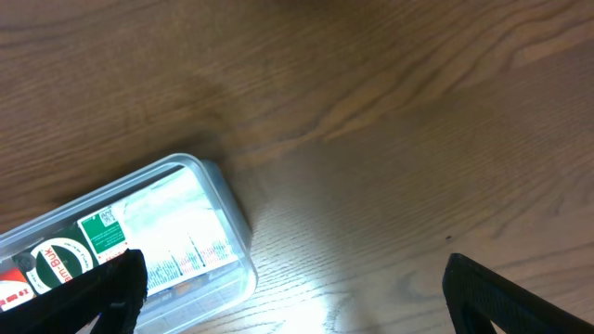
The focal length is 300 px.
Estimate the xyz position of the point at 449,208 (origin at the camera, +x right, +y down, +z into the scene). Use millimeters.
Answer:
(179, 49, 344)

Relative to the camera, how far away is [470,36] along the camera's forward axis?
0.324 m

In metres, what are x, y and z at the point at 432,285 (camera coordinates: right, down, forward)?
(0.164, 0.142, 0.355)

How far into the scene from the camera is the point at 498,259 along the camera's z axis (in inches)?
13.92

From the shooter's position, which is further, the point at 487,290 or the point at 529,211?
the point at 529,211

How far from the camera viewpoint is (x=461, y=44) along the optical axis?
1.065ft

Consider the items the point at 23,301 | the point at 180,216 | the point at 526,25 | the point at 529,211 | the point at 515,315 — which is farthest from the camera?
the point at 529,211

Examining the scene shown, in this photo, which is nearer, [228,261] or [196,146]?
[228,261]

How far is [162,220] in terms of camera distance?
0.274 meters

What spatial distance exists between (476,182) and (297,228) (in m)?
0.211

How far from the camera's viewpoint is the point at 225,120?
32.6cm

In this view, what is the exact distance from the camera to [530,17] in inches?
12.74

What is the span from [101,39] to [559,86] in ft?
1.641

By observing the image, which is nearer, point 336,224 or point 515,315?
point 515,315

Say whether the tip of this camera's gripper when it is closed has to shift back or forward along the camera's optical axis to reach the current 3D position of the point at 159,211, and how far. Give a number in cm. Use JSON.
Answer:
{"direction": "forward", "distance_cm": 17.8}

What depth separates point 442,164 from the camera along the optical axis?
338mm

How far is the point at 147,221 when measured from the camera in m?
0.273

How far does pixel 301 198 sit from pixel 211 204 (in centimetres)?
10.3

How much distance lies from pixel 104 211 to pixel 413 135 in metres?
0.321

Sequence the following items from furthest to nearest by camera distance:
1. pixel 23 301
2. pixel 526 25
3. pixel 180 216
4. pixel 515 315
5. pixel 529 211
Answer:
pixel 529 211
pixel 526 25
pixel 23 301
pixel 180 216
pixel 515 315

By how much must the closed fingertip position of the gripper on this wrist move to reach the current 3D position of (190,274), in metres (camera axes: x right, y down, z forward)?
(-0.101, 0.072, 0.200)

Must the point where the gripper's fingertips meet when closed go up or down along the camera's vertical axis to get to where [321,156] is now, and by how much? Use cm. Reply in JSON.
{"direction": "up", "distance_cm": 4.5}

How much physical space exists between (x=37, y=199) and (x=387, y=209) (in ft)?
1.279

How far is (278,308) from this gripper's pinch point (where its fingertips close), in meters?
0.290

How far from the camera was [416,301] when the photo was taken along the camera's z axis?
0.356 m

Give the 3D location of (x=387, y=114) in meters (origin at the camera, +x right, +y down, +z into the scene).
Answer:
(0.102, -0.056, 0.331)

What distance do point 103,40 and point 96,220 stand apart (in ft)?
0.613
